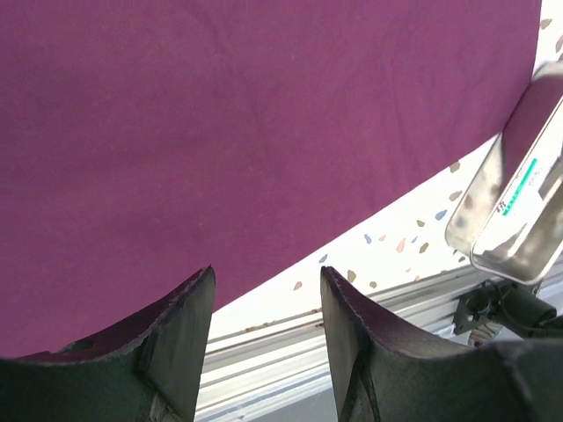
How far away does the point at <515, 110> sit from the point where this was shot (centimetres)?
~36.6 centimetres

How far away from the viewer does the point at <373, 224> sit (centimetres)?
~33.8 centimetres

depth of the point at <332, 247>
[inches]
~12.8 inches

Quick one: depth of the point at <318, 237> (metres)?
~0.303 metres

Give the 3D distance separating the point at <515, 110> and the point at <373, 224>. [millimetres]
~205 millimetres

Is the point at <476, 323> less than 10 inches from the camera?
no

